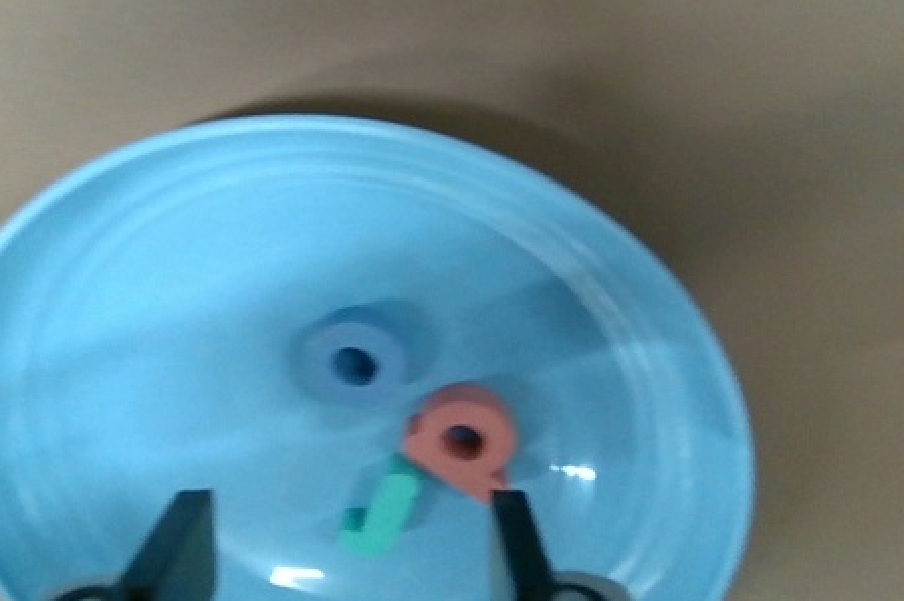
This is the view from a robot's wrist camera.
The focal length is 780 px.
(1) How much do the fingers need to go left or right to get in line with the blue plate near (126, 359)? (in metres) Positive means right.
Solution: -0.059
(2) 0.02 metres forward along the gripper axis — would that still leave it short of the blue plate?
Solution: Yes.
